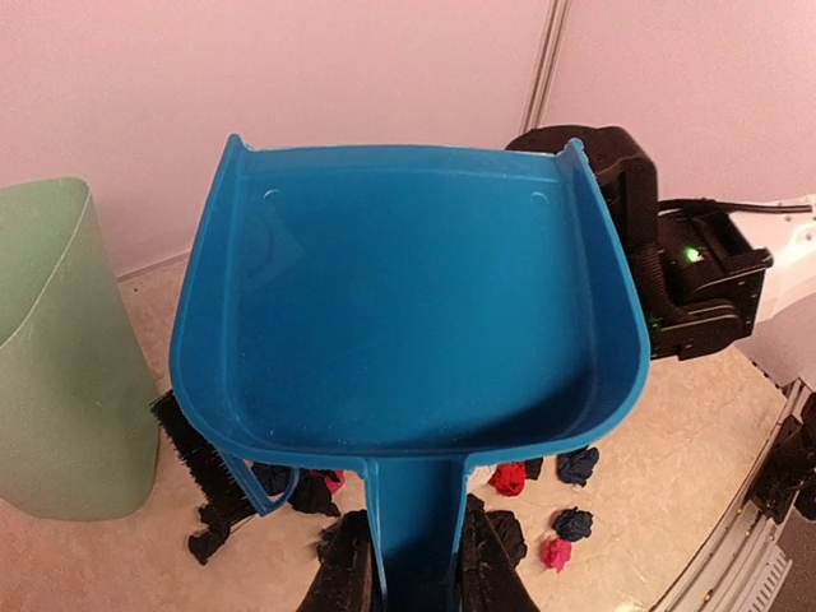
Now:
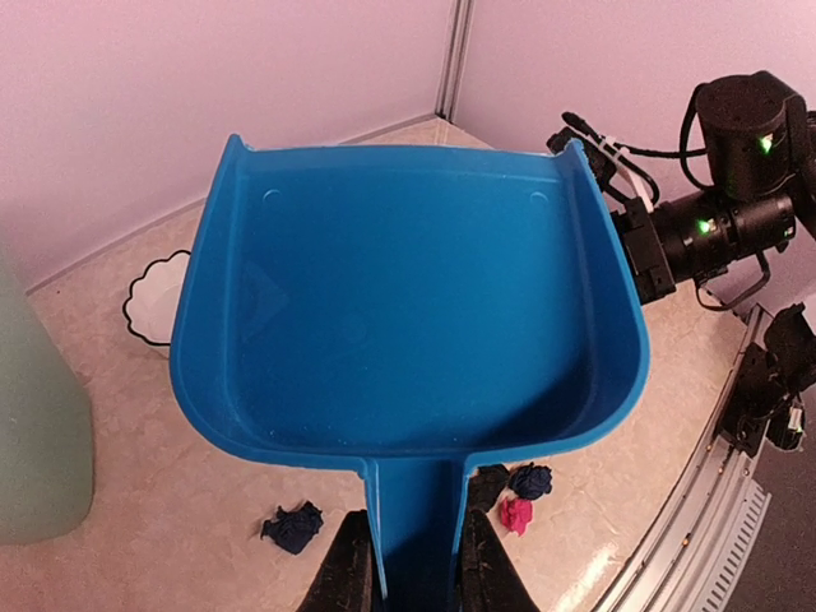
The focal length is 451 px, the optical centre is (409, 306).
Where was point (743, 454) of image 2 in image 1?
[771, 520]
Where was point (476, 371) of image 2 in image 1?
moved
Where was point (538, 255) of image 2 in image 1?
moved
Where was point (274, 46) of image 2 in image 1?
[369, 86]
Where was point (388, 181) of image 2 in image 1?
moved
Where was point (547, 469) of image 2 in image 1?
[589, 515]
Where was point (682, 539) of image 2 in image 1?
[704, 595]
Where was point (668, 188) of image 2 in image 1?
hidden
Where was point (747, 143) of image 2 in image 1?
moved
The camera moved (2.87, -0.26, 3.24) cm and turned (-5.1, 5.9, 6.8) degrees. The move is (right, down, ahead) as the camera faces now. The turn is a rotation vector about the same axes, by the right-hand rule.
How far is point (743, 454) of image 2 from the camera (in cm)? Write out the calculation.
Same point in image 1: (771, 520)
Lens distortion: too large to triangulate
Depth by eye ≈ 42.4 cm
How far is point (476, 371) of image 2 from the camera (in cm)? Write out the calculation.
Same point in image 1: it moved, so can't triangulate
Depth by eye ≈ 11.5 cm
